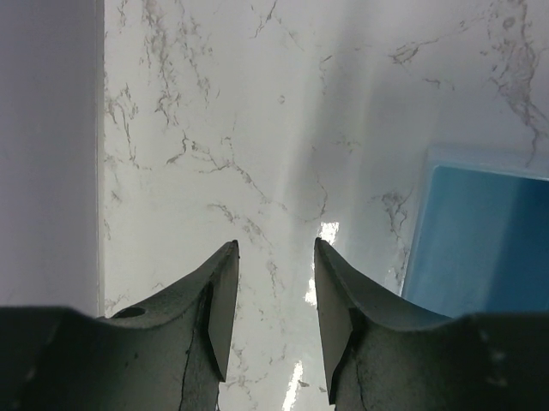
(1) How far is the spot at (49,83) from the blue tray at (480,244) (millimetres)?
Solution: 290 millimetres
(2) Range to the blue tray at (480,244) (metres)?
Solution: 0.172 metres
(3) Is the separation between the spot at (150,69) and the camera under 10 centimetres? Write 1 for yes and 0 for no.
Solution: 0
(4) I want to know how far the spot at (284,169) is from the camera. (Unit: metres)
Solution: 0.195 metres
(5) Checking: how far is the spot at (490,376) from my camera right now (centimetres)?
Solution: 3.1 centimetres
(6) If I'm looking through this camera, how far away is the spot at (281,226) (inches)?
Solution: 8.1 inches
